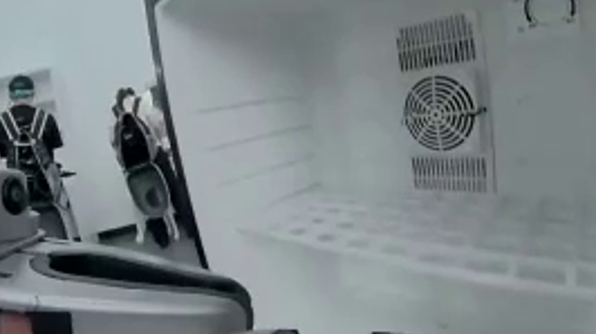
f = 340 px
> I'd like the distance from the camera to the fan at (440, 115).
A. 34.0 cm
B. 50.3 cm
A. 34.0 cm
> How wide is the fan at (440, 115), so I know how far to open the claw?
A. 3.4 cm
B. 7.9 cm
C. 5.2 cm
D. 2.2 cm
B. 7.9 cm
